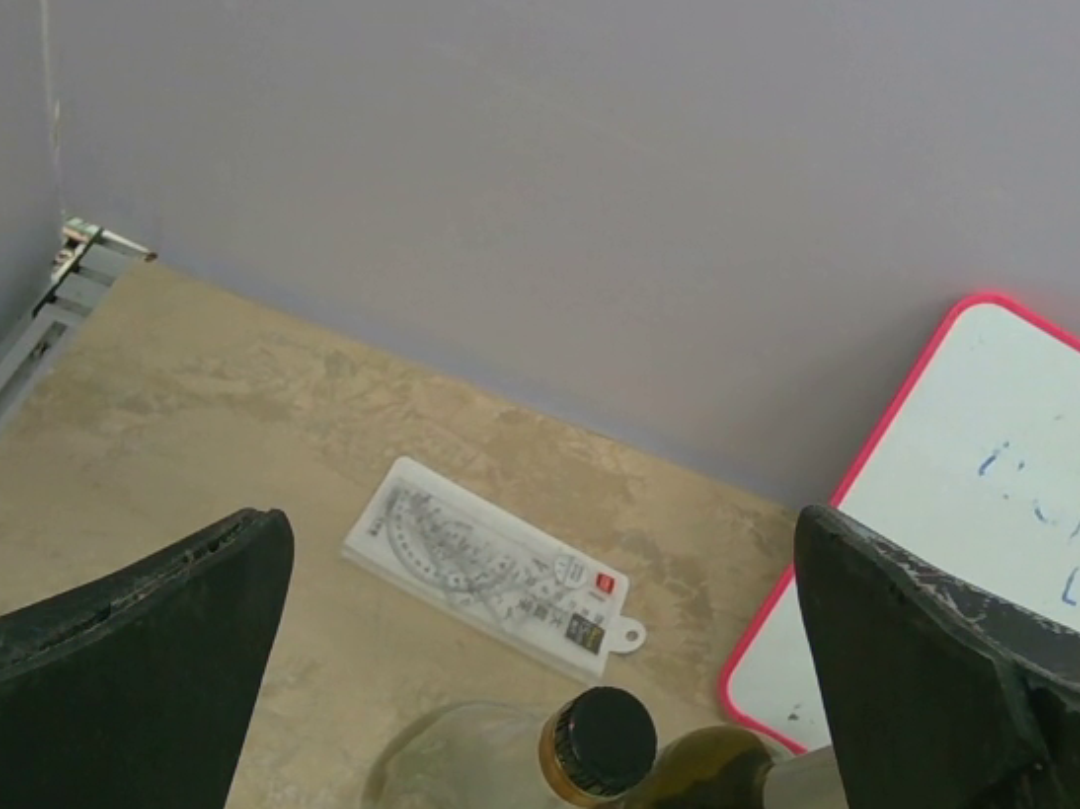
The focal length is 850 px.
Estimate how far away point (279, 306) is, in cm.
58.8
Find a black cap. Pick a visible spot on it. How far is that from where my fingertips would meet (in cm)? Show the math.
Where the fingertips would meet: pixel (538, 527), depth ≈ 14.8 cm
Black cap: pixel (603, 729), depth ≈ 23.7 cm
Ahead = object depth - fingertip depth = 23.7 - 14.8 = 8.9 cm
Right of the fingertips ≈ 1.3 cm
Down from the fingertips ≈ 7.2 cm
Total distance = √(ahead² + right² + down²) = √(8.9² + 1.3² + 7.2²) = 11.5 cm
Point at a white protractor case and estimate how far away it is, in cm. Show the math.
Location: (439, 541)
Edge pixels: (369, 503), (636, 647)
Apparent span = √((636 - 369)² + (647 - 503)²) = 303 px
Actual span ≈ 19.2 cm
Depth = focal length × actual span / apparent span = 850 × 19.2 / 303 = 53.9 cm
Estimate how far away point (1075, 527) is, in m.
0.50
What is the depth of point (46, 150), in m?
0.52
